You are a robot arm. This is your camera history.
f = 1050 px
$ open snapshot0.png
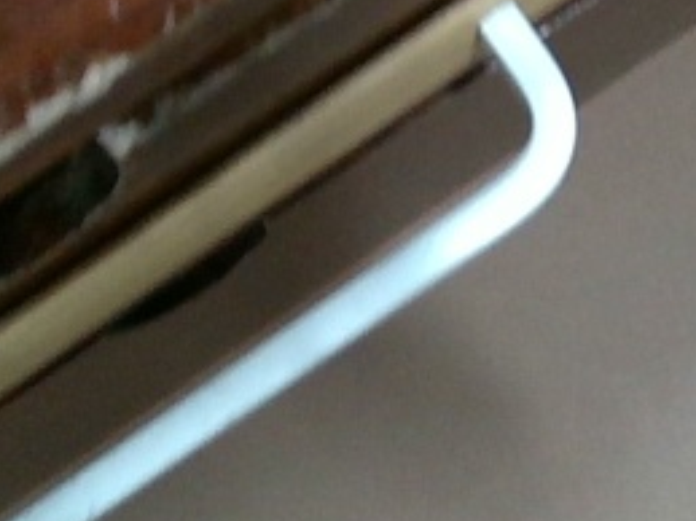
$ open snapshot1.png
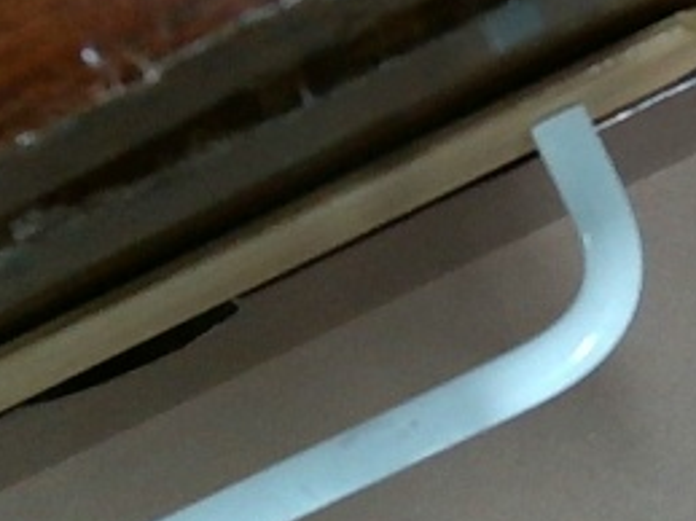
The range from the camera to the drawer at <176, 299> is 0.133 meters.
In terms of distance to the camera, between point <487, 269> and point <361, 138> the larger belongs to point <487, 269>.
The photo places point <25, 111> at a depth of 0.078 meters.
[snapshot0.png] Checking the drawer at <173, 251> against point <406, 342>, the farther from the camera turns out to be point <406, 342>.
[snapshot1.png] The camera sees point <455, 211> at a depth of 0.175 meters.
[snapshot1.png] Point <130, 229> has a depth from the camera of 0.108 meters.
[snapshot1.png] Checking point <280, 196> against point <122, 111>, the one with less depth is point <122, 111>.
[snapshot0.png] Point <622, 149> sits 0.320 meters from the camera.
